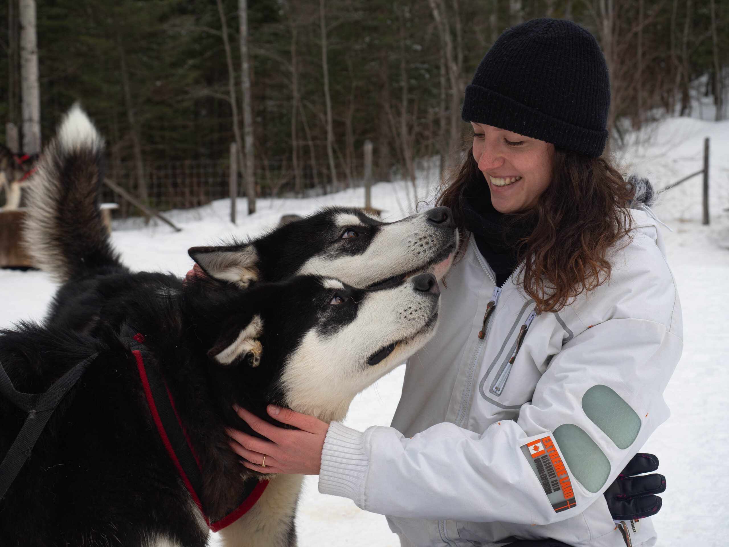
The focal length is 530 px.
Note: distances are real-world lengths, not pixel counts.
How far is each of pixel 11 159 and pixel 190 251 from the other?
9523 millimetres

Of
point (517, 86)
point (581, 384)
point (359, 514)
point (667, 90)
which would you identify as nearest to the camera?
point (581, 384)

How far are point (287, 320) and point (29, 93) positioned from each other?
9.52 m

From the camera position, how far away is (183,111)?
17.9 metres

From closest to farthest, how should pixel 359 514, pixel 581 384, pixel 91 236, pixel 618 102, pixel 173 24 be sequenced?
pixel 581 384, pixel 359 514, pixel 91 236, pixel 618 102, pixel 173 24

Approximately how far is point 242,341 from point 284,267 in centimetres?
73

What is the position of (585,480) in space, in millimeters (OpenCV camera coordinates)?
(512, 479, 1225)

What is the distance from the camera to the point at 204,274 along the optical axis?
1926 mm

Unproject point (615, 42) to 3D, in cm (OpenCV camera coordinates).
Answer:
(448, -413, 946)

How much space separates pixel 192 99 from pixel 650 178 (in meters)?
16.6

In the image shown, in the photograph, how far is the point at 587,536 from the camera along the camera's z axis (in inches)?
53.2

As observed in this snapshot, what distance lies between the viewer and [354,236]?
214 cm

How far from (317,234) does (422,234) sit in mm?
512

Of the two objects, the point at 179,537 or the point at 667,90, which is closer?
the point at 179,537

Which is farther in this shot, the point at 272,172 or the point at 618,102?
the point at 272,172

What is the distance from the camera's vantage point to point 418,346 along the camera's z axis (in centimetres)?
152

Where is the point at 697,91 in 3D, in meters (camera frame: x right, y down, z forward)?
(13.83, -7.56, 21.98)

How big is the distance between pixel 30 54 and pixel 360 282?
946cm

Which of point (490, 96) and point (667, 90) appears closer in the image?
point (490, 96)

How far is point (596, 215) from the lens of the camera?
1495 mm

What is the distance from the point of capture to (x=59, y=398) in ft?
4.27

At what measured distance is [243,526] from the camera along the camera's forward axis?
1.78 m

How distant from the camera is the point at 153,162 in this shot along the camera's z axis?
53.7ft
